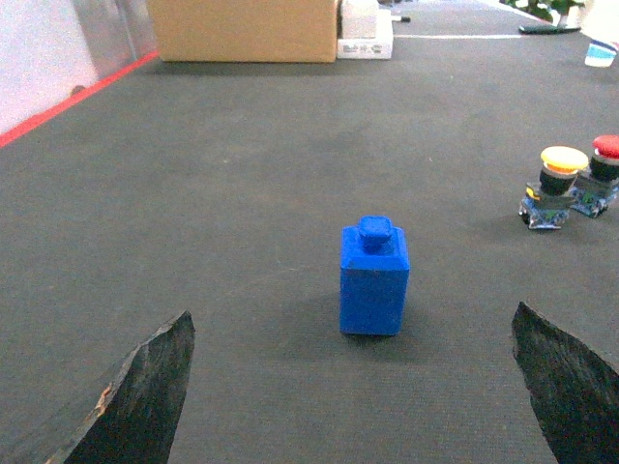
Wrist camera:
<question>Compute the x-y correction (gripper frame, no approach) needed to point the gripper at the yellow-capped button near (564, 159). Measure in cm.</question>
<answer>Right 21.8 cm and down 4.7 cm</answer>
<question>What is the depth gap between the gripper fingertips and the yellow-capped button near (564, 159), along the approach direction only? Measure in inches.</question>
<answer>Approx. 10.6 in</answer>
